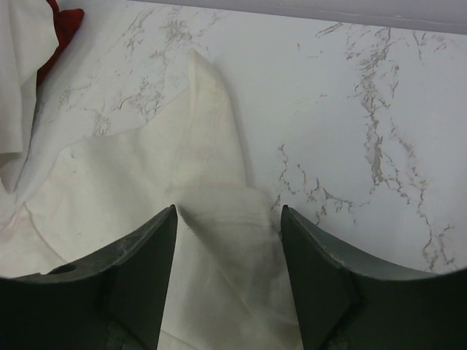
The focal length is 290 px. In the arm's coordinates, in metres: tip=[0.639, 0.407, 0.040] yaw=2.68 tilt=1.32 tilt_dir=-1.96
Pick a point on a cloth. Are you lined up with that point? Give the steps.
Cloth: at (107, 184)
Spot straight below the gripper: (232, 219)
Offset right in the picture: about -0.088 m
Offset up in the picture: about 0.032 m
Picture right, in the arm's axes = (cos(yaw), sin(yaw)) = (cos(2.68), sin(2.68)) = (-0.895, 0.445)
Picture up, in the arm's axes = (-sin(yaw), cos(yaw)) = (-0.445, -0.895)
Move = offset right * picture right + offset up * picture up = -0.088 * (-0.895, 0.445) + 0.032 * (-0.445, -0.895) = (0.065, -0.068) m
Goal = tip + move = (0.639, 0.407) + (0.065, -0.068) = (0.704, 0.339) m
Length of the move = sqrt(0.065^2 + (-0.068)^2) = 0.094 m
Lined up (within 0.02 m)? 0.094 >= 0.02, so no
